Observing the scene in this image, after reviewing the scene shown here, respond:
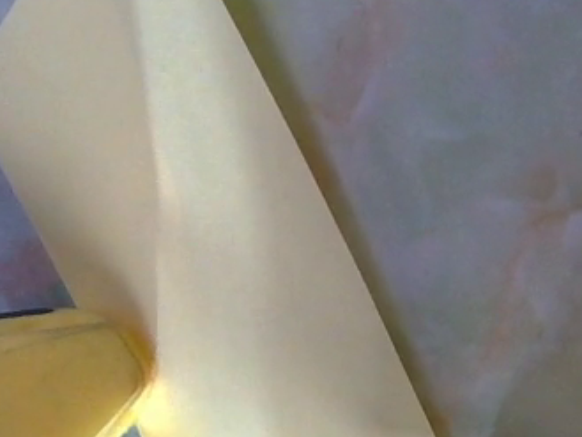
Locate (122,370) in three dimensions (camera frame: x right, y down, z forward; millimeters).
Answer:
(-33, 30, 143)

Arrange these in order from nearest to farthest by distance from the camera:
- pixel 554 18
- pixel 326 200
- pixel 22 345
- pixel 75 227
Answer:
pixel 554 18 → pixel 326 200 → pixel 22 345 → pixel 75 227

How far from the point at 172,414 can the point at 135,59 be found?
0.256 feet

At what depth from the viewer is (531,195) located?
0.233ft

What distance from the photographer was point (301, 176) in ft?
0.320

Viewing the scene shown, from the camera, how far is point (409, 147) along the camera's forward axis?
3.20 inches

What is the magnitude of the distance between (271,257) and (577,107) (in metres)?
0.057

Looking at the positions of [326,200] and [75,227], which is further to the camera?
[75,227]

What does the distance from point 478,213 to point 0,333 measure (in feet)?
0.376

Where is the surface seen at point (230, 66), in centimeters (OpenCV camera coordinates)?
(-0.8, -2.2, 10.0)

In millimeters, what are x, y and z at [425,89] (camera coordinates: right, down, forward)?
(15, -15, 77)

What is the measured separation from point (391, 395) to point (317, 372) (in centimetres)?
1.5

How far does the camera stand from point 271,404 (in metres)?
0.123

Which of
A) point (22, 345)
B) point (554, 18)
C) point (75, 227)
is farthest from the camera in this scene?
point (75, 227)

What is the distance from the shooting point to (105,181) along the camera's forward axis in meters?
0.140

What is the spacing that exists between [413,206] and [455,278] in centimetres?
1.0

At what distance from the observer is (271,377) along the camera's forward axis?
0.120 metres

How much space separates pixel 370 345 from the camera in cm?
9.9

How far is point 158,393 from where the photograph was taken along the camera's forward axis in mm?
155

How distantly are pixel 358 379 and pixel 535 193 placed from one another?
4.6 centimetres

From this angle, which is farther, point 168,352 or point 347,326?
point 168,352

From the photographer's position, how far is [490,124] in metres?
0.072

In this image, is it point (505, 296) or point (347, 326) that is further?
point (347, 326)
